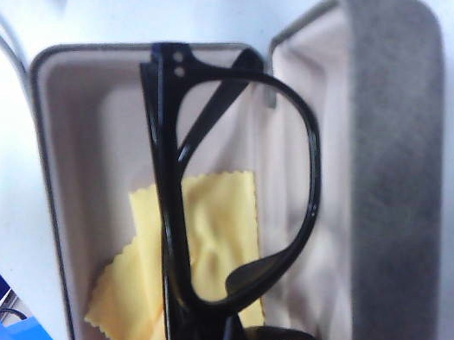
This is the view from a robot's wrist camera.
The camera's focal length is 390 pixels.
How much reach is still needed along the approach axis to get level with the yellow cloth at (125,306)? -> 37 mm.
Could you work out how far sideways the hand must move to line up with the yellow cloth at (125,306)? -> Left: 39 mm.
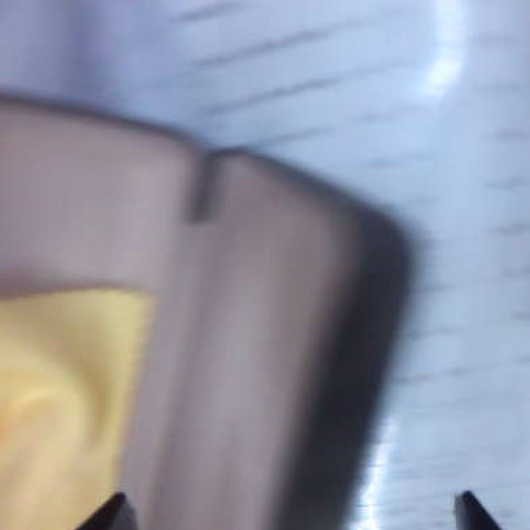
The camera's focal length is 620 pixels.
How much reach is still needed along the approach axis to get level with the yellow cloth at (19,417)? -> 49 mm.
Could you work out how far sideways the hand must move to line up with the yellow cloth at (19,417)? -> Left: 76 mm.
